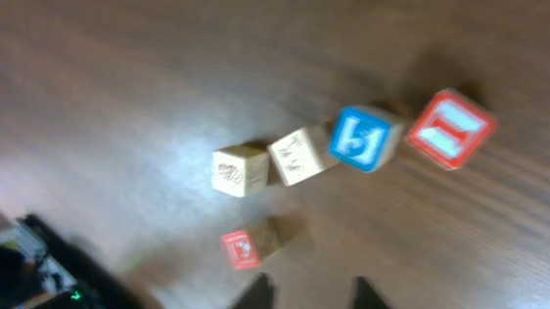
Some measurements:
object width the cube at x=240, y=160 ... 0.04 metres
